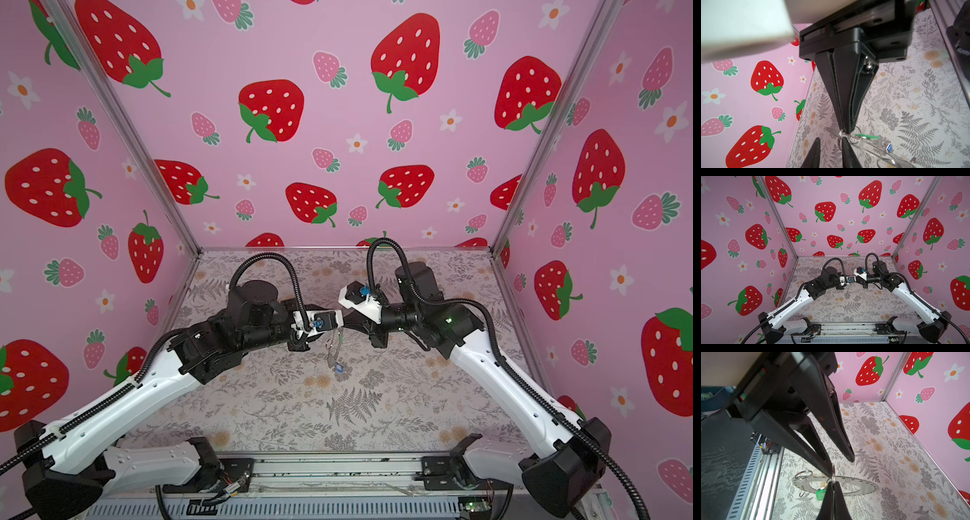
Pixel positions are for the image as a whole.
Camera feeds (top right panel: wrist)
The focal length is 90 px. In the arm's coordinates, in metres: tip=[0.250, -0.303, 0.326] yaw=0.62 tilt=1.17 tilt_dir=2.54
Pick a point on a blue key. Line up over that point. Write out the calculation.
Blue key: at (889, 148)
Where the gripper would land: (891, 149)
Error right in the picture ≈ -0.007 m
Error up in the picture ≈ 0.005 m
Picture right, in the arm's axes = (cos(yaw), sin(yaw)) = (cos(0.62), sin(0.62)) = (0.814, 0.581)
Picture up, in the arm's axes = (-sin(yaw), cos(yaw)) = (-0.581, 0.814)
Move = error right × picture right + error up × picture up = -0.007 × (0.814, 0.581) + 0.005 × (-0.581, 0.814) = (-0.009, 0.000) m
Target = tip + move = (0.250, -0.303) + (-0.009, 0.000) = (0.241, -0.303) m
Distance to move = √((-0.009)² + 0.000²) = 0.009 m
Lined up before the move (within 0.02 m)? 0.009 < 0.02, so yes
